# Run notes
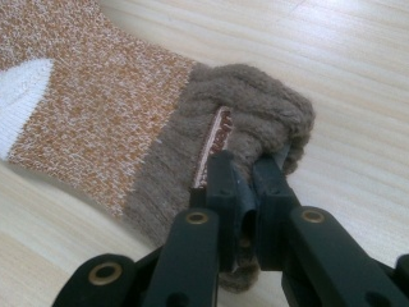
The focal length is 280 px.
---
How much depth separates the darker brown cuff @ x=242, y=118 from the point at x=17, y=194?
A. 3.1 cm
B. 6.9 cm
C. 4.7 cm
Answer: B
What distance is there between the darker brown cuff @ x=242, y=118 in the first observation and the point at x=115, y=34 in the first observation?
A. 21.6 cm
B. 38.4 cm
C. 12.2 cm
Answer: C
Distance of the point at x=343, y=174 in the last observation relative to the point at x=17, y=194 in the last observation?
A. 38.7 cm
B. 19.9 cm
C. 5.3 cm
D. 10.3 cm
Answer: B
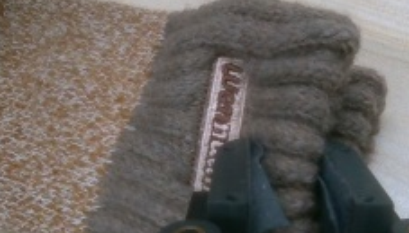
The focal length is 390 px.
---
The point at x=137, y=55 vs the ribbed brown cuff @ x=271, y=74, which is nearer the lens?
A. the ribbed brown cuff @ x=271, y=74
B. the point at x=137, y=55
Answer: A
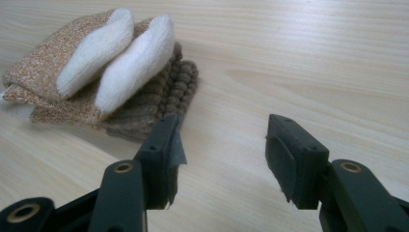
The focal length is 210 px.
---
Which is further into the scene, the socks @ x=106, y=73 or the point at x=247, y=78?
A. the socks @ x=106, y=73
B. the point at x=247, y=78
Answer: B
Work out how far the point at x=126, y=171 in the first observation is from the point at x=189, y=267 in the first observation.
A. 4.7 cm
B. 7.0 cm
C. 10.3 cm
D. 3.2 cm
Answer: C
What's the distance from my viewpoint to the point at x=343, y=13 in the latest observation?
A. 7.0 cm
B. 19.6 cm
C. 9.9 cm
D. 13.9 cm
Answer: B
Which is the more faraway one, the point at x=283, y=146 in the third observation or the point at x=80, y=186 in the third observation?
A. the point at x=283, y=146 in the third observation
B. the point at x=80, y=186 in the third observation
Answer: B
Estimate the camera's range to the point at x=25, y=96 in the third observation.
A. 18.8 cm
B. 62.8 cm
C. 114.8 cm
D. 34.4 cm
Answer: A
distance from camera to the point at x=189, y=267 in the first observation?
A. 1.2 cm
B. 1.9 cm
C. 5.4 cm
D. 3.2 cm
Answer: C
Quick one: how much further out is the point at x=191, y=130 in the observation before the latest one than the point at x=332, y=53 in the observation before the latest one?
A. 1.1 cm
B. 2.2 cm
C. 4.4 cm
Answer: B
